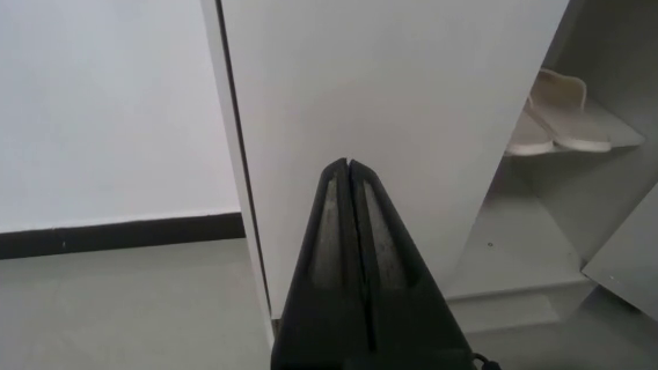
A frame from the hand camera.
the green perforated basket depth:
Can't see any green perforated basket
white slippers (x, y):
(x=550, y=113)
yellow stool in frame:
No
